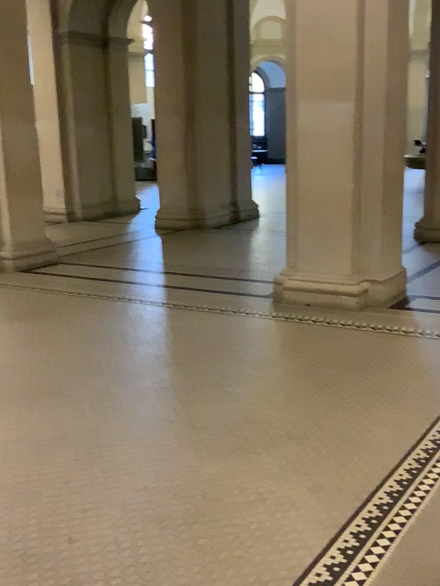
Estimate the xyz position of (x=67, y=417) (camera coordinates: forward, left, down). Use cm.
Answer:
(408, 83, 67)

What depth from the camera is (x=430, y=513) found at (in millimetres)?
2997

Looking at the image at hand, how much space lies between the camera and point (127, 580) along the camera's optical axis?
258cm

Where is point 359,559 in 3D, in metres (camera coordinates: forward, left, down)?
(2.68, -0.49, 0.95)

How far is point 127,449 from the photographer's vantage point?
12.0 ft

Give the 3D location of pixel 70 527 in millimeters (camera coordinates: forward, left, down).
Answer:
(2936, 580, 913)

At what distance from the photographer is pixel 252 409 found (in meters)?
4.12

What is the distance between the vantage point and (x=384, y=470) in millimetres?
3369

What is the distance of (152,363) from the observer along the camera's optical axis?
4.94m

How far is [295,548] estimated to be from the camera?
277cm

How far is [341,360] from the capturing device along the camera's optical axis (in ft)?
16.1

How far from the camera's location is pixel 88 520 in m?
2.99
